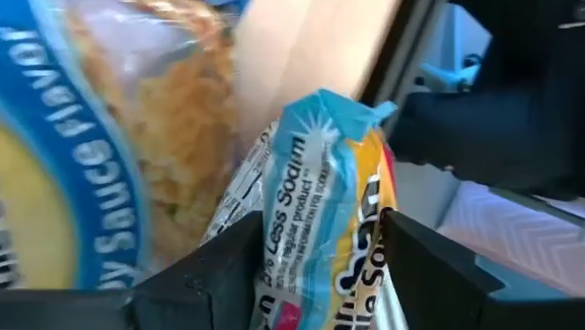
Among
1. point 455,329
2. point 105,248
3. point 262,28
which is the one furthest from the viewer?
point 262,28

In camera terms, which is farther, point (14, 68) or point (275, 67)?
point (275, 67)

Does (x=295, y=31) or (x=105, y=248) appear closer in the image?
(x=105, y=248)

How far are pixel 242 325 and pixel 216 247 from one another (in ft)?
0.07

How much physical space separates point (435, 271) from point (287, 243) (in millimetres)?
36

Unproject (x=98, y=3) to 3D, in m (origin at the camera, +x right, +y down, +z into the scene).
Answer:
(-0.047, -0.039, 0.078)

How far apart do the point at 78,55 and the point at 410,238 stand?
0.307 feet

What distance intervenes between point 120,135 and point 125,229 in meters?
0.03

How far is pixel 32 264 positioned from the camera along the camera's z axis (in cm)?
8.2

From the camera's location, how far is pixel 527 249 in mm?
1459

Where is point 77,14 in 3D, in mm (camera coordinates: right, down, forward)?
(-50, -35, 76)

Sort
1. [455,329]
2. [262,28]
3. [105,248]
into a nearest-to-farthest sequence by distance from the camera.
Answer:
[455,329] → [105,248] → [262,28]

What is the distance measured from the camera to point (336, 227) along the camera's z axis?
8.4cm

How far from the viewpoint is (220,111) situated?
109mm

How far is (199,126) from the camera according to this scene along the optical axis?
0.342 ft

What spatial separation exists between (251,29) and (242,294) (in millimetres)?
107

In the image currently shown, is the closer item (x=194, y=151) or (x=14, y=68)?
(x=14, y=68)

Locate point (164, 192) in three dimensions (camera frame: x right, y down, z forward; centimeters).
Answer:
(-3.9, 0.8, 10.0)

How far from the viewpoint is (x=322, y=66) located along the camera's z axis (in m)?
0.16

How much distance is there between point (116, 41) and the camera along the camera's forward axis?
0.267 feet

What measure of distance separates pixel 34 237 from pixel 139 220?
0.02 metres

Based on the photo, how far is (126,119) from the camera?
86 millimetres

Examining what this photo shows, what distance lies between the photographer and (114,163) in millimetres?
87
